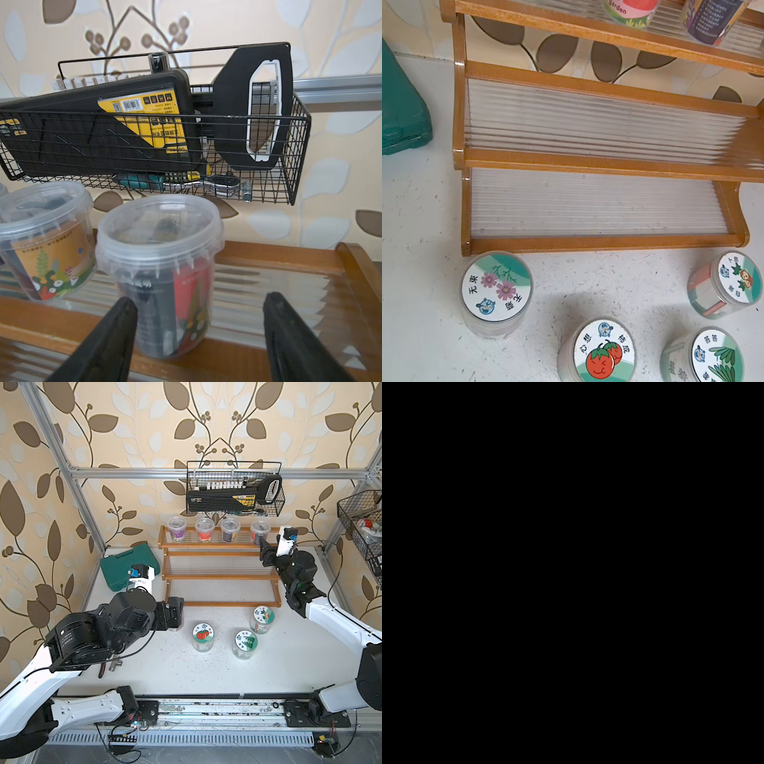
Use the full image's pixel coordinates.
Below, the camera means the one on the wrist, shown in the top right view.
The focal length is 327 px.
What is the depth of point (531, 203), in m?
0.531
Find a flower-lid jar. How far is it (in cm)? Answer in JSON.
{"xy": [496, 292], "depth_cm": 37.2}
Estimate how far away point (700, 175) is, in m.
0.456
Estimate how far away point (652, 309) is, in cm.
52.1
